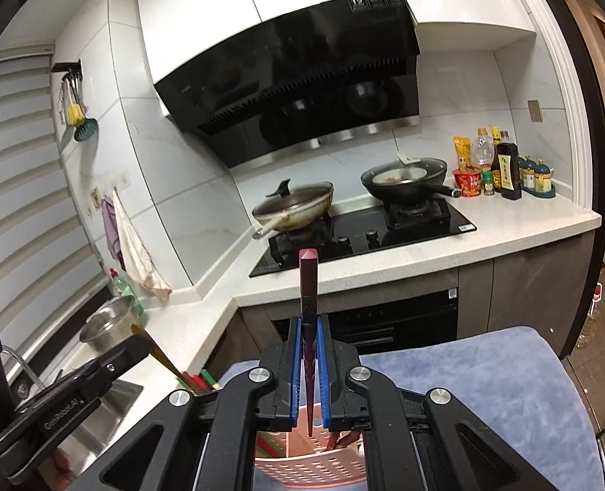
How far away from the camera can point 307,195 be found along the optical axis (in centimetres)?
91.1

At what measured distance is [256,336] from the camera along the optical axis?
855 millimetres

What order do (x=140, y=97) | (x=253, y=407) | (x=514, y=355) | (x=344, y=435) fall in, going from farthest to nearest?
(x=140, y=97), (x=514, y=355), (x=344, y=435), (x=253, y=407)

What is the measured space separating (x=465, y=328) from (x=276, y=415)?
0.875 metres

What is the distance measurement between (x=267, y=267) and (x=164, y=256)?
364mm

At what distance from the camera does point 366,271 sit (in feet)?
2.210

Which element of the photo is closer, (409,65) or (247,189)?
(409,65)

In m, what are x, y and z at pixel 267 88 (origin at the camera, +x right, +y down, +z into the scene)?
(-0.122, -0.544, 0.767)

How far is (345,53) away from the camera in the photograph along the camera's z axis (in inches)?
25.73

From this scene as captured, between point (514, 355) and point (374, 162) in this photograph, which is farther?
point (374, 162)

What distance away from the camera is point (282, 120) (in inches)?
37.91

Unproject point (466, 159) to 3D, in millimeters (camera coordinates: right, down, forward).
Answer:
(743, -408, 957)

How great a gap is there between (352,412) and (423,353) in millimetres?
447

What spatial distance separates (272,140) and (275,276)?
596 millimetres

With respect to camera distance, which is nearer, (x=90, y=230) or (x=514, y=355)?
(x=514, y=355)

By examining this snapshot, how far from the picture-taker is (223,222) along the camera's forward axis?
1.094m

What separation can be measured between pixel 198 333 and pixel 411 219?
2.523 feet

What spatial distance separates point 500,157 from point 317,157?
0.801 meters

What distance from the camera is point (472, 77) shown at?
32.29 inches

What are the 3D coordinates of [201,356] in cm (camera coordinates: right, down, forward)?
(-25.9, 27.8, 57.7)

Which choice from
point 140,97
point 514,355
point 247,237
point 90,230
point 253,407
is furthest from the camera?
point 247,237

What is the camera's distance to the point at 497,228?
626 millimetres

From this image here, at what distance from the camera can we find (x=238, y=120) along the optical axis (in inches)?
37.23
